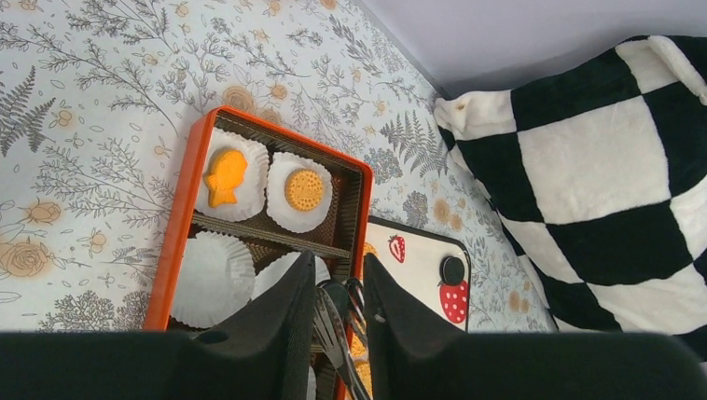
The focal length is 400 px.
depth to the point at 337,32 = 544 mm
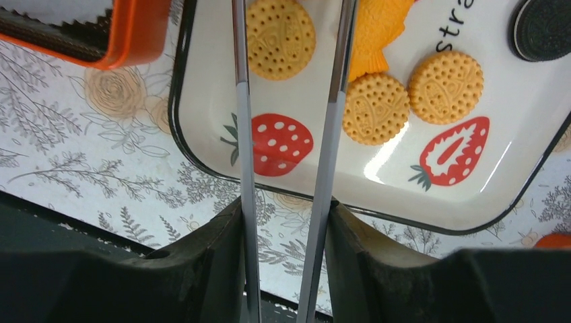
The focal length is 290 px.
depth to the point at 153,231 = 239 mm
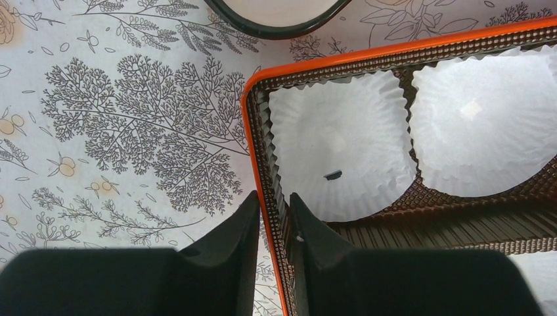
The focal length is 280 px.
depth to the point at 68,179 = 202 mm
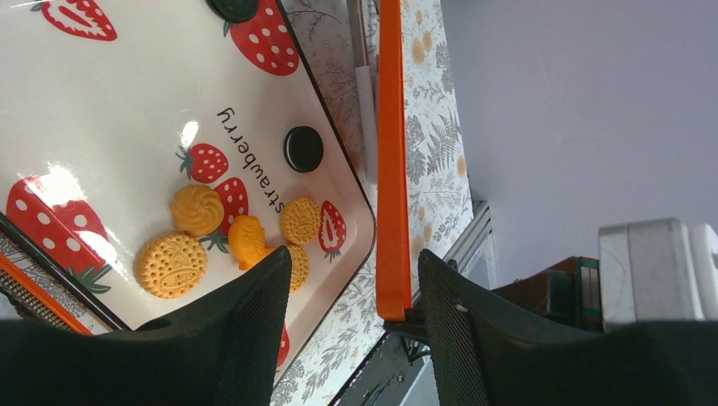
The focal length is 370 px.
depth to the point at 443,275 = 113 mm
